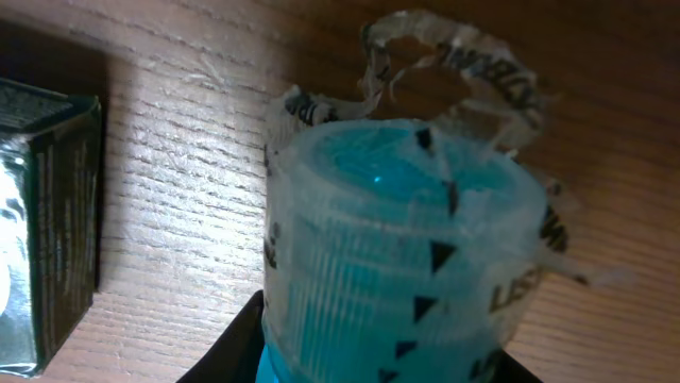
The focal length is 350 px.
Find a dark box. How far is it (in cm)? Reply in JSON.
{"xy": [43, 225], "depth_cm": 6.9}
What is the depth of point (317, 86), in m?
0.078
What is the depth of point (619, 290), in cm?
11.5
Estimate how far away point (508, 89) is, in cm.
7.7
